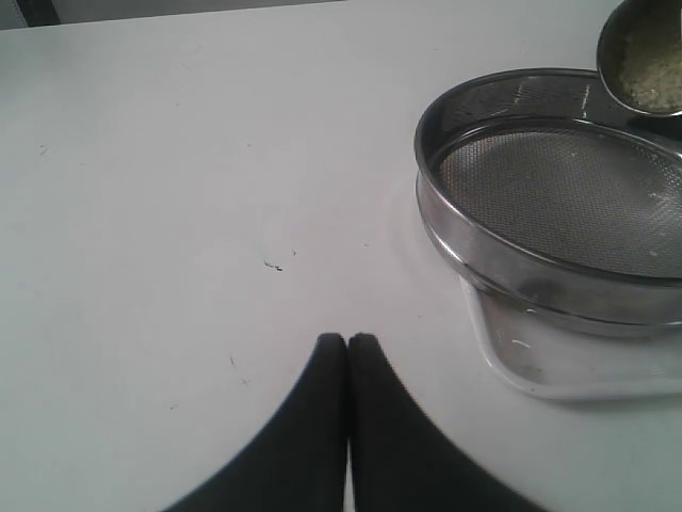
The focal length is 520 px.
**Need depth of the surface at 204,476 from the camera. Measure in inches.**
9.1 in

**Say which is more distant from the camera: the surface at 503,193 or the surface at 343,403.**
the surface at 503,193

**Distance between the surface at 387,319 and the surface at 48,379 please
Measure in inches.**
7.0 in

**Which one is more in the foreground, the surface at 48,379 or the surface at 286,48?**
the surface at 48,379

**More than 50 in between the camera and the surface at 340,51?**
nope

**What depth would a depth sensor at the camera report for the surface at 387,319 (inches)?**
11.4 in

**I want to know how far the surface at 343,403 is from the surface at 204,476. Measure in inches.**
6.8 in

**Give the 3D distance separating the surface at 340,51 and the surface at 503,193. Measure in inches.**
11.5 in

